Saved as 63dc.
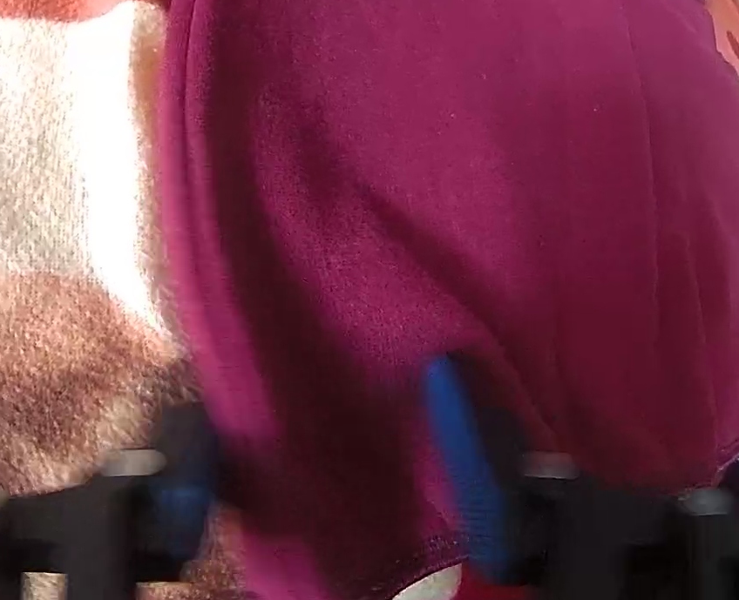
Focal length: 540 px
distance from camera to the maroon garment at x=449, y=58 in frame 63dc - 15.4cm
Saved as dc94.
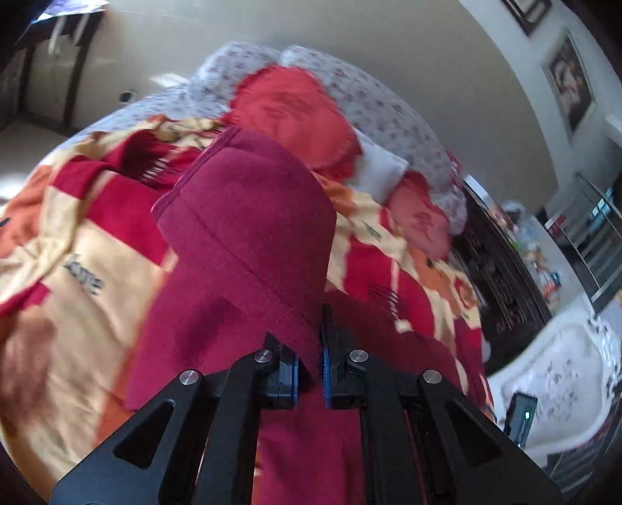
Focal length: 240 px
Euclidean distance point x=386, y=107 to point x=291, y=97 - 38.2cm
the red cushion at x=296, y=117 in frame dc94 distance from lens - 56.1cm
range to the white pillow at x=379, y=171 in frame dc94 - 72.5cm
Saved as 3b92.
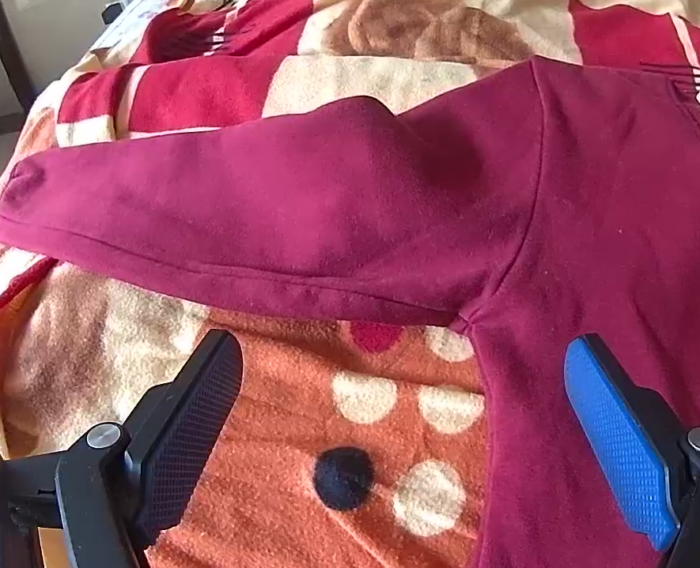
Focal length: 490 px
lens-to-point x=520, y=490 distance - 18.7cm
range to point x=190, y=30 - 44.3cm
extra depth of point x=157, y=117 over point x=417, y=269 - 8.5cm
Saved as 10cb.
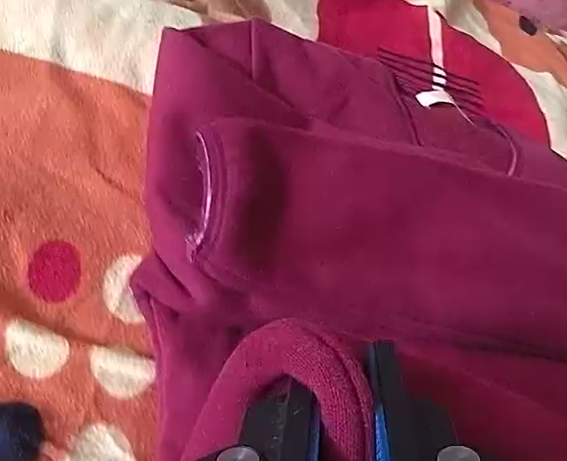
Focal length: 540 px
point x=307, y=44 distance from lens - 33.5cm
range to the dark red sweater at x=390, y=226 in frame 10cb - 29.8cm
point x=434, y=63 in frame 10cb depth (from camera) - 49.7cm
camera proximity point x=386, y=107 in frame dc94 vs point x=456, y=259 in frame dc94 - Point x=386, y=107 in frame dc94
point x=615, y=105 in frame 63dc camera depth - 19.2cm
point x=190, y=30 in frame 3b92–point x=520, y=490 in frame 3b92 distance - 49.8cm
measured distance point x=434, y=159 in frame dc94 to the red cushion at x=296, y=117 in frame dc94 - 64.2cm
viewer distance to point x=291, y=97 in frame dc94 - 55.8cm
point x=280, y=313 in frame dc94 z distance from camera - 8.8cm
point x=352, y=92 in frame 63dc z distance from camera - 13.5cm
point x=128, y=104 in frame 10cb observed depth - 29.6cm
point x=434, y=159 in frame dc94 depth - 85.3cm
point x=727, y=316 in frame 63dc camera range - 21.7cm
